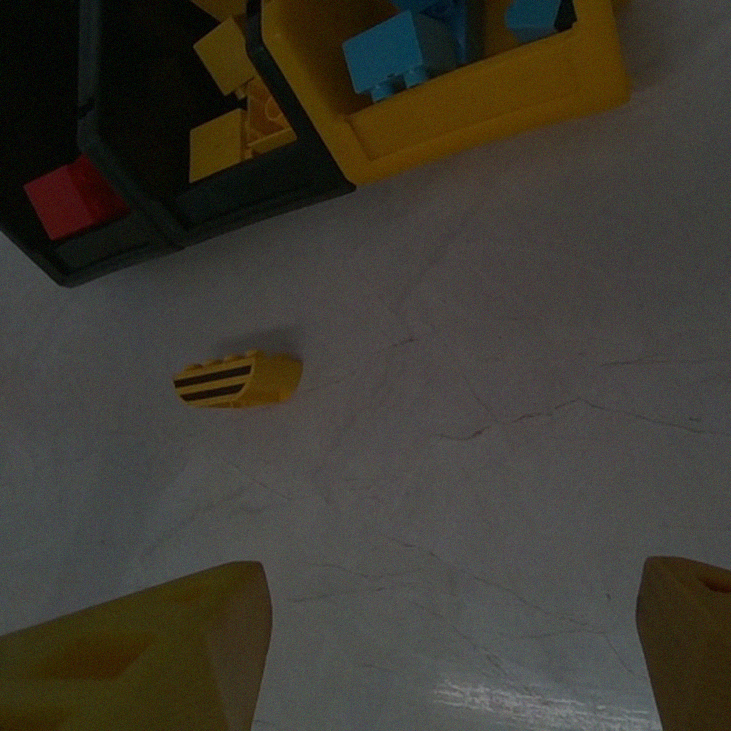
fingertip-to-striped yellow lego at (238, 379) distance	22 cm
